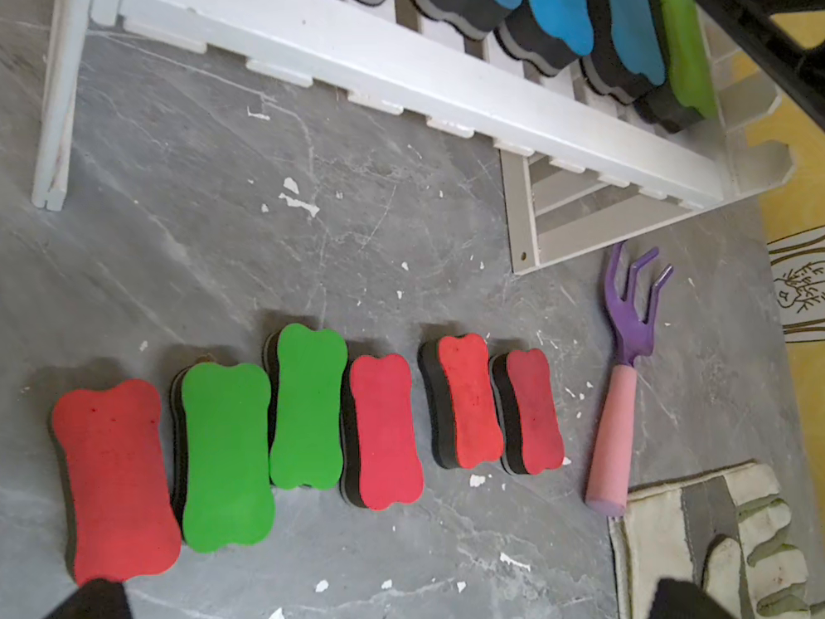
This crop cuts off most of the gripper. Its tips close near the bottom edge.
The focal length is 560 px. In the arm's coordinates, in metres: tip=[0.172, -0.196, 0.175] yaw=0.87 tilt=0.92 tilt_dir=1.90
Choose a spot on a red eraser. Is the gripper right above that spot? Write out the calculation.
Red eraser: at (104, 424)
Where the gripper would land: (163, 531)
Gap right in the picture ≈ -0.027 m
Gap up in the picture ≈ 0.038 m
Picture right, in the arm's axes = (cos(yaw), sin(yaw)) = (cos(0.87), sin(0.87)) = (0.645, 0.764)
Picture up, in the arm's axes = (-sin(yaw), cos(yaw)) = (-0.764, 0.645)
Move = gap right · picture right + gap up · picture up = -0.027 · (0.645, 0.764) + 0.038 · (-0.764, 0.645) = (-0.046, 0.004) m
New position = tip + move = (0.172, -0.196) + (-0.046, 0.004) = (0.126, -0.192) m
Distance to move = √((-0.046)² + 0.004²) = 0.046 m
Lined up (within 0.02 m)? 0.046 ≥ 0.02, so no
